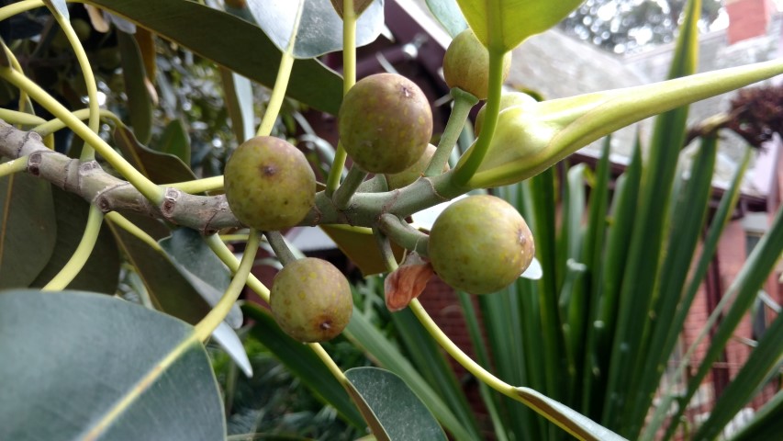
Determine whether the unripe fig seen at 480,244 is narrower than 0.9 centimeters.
No

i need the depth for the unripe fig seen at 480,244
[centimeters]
Around 17.5 centimeters

